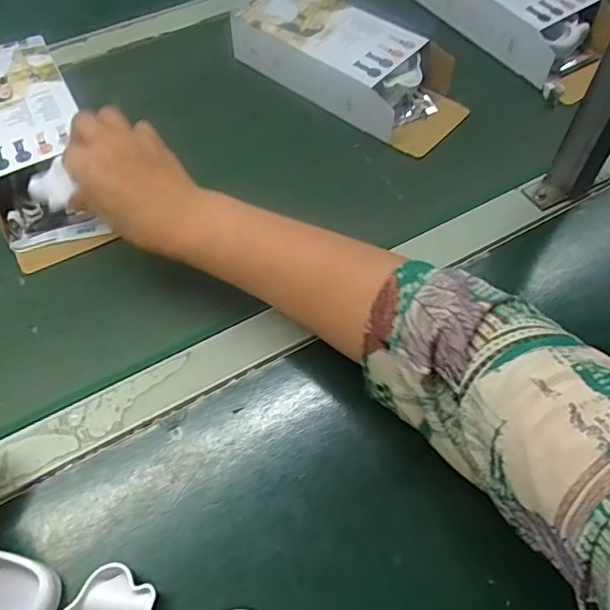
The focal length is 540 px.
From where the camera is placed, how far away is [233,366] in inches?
15.88

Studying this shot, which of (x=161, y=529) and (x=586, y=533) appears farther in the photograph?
(x=161, y=529)

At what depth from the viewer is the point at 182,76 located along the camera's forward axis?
58.5 centimetres

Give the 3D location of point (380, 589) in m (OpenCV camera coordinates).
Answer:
(0.046, 0.173, 0.333)

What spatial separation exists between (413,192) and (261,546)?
0.321 m

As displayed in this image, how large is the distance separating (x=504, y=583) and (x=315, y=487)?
0.419ft

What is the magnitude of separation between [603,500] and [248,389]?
23.9 centimetres

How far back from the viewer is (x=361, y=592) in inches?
13.06

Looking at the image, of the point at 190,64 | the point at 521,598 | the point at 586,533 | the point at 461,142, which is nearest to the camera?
the point at 586,533

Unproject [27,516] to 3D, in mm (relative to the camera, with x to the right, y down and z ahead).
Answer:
(-182, 139, 356)

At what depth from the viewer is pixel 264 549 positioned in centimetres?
34.3

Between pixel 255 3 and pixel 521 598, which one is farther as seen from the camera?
pixel 255 3

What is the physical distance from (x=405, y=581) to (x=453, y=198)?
314mm

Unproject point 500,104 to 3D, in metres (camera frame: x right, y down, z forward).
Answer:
(0.190, -0.194, 0.524)

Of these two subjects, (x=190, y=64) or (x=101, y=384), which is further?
(x=190, y=64)

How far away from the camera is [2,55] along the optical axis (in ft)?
1.685

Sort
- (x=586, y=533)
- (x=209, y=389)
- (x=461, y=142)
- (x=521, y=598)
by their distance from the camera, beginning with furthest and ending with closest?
1. (x=461, y=142)
2. (x=209, y=389)
3. (x=521, y=598)
4. (x=586, y=533)

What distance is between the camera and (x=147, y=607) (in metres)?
0.316

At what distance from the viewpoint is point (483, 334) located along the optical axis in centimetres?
30.7

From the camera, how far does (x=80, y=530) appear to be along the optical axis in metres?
0.350

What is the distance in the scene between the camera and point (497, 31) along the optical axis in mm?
541

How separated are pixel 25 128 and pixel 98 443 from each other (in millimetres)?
285

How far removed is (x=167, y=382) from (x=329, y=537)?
0.157 m
